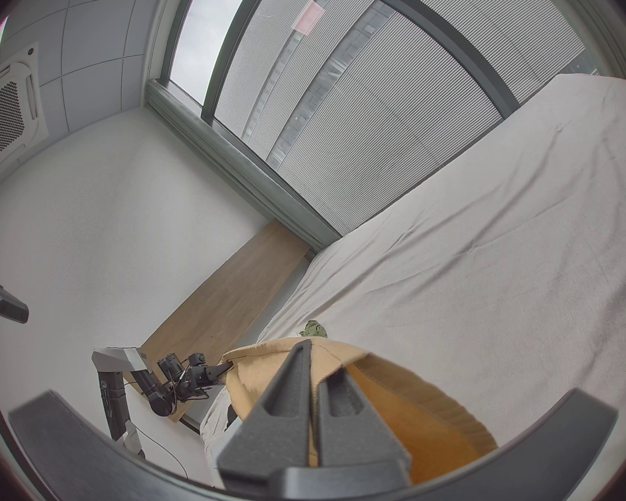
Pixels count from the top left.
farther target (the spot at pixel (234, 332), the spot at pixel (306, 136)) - The spot at pixel (306, 136).
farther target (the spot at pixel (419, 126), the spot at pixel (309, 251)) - The spot at pixel (309, 251).
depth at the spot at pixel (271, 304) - 1.3 metres.
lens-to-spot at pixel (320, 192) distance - 1.4 metres.
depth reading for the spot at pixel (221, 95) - 1.2 metres.
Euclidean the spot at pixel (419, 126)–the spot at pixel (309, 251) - 1.2 metres.
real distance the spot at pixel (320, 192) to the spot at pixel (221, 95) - 1.2 metres.
